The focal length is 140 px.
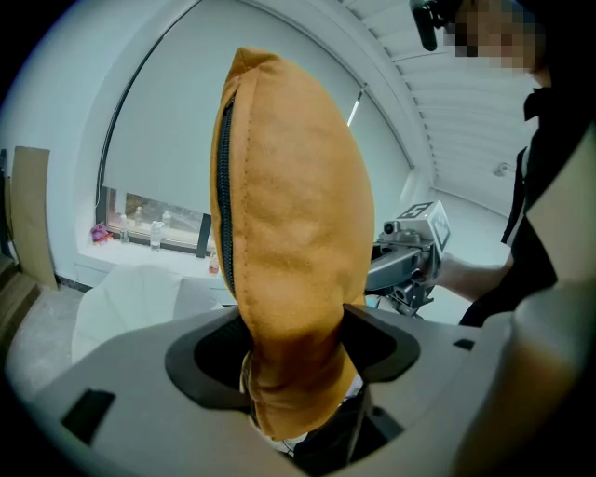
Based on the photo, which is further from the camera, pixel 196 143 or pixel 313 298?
pixel 196 143

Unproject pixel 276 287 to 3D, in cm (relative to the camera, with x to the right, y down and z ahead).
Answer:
(-1.0, 2.2, 6.1)

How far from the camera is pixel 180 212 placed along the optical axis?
1054mm

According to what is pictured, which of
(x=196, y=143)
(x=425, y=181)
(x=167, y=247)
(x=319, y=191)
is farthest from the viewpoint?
(x=425, y=181)

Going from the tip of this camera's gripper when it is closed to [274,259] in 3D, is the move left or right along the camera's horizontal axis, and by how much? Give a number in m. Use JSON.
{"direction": "left", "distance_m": 0.019}

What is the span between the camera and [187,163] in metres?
0.733

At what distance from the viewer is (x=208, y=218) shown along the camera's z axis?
97.5 cm

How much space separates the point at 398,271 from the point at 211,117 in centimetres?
121.1

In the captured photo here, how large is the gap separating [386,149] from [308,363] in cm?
221.2

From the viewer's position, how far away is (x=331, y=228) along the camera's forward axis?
71 millimetres

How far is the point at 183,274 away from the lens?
795 mm

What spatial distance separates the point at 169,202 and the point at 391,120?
8.130 feet

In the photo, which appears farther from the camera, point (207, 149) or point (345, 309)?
point (207, 149)

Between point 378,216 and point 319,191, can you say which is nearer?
point 319,191

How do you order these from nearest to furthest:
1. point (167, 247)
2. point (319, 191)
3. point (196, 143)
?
point (319, 191) < point (196, 143) < point (167, 247)

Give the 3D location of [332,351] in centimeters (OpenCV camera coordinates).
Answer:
(2.3, 7.5, 7.6)

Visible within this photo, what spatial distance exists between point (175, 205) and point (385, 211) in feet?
8.230

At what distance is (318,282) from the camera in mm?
69

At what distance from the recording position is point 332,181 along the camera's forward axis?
0.224ft

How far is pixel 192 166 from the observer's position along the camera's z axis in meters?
0.755

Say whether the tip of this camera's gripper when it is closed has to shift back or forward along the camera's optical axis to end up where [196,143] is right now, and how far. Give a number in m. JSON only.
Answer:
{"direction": "forward", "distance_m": 0.594}

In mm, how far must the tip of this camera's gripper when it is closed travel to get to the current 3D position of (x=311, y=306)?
48

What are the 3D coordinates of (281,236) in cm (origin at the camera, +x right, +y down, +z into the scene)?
(-0.7, -0.1, 6.1)

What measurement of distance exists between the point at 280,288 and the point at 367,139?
185.0 centimetres

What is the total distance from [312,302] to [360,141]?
175.2cm

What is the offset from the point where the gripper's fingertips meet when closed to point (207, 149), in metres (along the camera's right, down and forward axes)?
(-0.620, -0.648, 0.645)

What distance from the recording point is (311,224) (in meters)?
0.065
